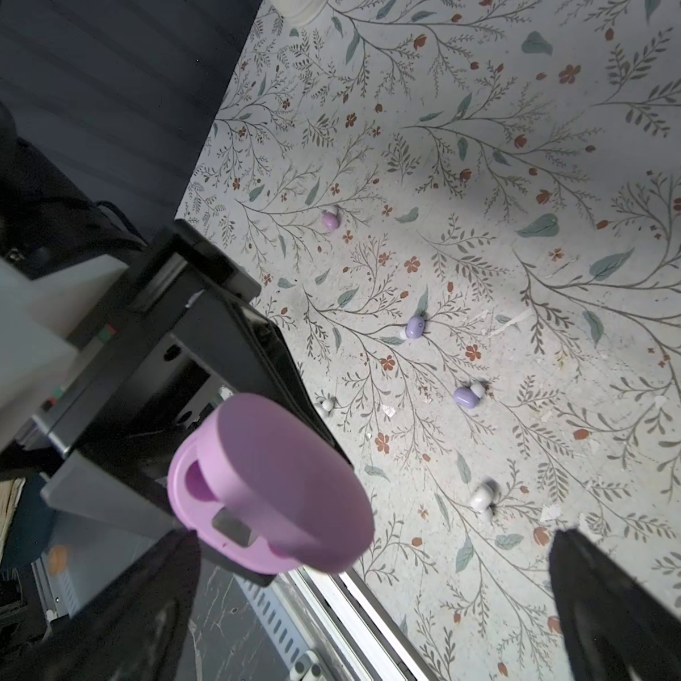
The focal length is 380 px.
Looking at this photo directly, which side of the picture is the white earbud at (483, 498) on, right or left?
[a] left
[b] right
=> b
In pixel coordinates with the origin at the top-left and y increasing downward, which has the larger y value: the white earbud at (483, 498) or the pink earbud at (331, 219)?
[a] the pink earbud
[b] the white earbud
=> b
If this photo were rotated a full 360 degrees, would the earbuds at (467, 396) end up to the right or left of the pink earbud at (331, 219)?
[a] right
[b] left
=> a
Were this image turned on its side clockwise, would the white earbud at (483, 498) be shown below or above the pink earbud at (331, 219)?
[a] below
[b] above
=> a
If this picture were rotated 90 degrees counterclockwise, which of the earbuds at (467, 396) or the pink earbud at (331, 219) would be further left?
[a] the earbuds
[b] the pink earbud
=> b
